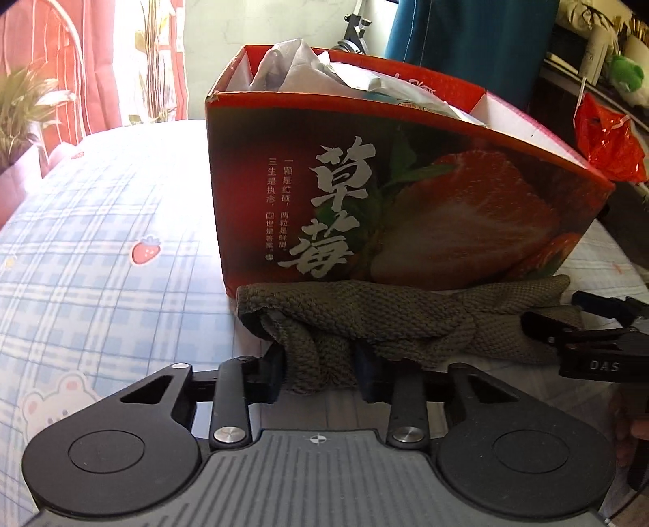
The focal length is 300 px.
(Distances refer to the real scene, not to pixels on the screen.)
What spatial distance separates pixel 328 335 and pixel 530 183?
153 millimetres

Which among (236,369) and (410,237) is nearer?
(236,369)

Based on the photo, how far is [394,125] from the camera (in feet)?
0.389

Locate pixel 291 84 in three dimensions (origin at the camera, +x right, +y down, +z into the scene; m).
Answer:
(-0.019, -0.129, 0.177)

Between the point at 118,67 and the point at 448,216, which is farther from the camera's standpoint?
the point at 118,67

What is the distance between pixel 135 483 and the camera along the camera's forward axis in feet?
0.128

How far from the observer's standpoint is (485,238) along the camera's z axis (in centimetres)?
18.0

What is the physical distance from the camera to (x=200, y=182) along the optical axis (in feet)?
0.927

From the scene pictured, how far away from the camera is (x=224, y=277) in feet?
0.585

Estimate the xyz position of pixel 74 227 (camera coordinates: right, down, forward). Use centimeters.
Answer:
(-23.2, -4.4, 21.7)

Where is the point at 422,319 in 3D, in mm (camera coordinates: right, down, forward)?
(57, 25, 162)

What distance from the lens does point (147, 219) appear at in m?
0.236

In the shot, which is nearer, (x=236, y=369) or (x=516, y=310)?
(x=236, y=369)

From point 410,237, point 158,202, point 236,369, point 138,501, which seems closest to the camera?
point 138,501

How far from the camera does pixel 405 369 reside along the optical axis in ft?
0.307

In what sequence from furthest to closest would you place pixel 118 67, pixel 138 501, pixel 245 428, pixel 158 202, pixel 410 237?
pixel 118 67 > pixel 158 202 > pixel 410 237 > pixel 245 428 > pixel 138 501

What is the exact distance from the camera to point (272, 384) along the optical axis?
0.098 meters

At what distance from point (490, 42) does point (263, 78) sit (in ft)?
1.435

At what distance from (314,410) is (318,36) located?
2.075 metres

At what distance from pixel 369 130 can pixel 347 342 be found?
0.102 meters

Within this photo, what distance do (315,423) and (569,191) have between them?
22.8 cm

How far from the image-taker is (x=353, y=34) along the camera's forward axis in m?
1.248

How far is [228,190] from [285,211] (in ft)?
0.098
